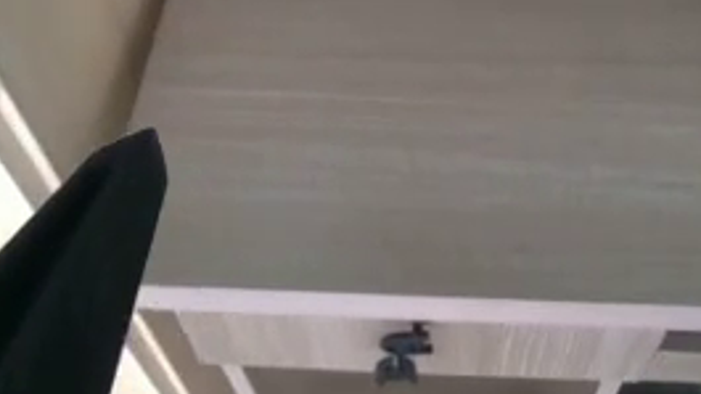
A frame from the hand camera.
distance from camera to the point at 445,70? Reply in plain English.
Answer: The depth of the point at 445,70 is 0.528 m.
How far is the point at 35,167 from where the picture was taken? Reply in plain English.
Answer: Measured from the camera, the point at 35,167 is 0.478 m away.
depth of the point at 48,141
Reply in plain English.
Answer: The camera sees the point at 48,141 at a depth of 0.478 m.
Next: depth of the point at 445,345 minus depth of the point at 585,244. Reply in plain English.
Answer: In this image, the point at 445,345 is behind the point at 585,244 by roughly 0.070 m.
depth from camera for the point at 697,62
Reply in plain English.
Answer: The distance between the camera and the point at 697,62 comes out to 0.523 m.
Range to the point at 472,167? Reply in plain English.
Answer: The distance between the camera and the point at 472,167 comes out to 0.488 m.
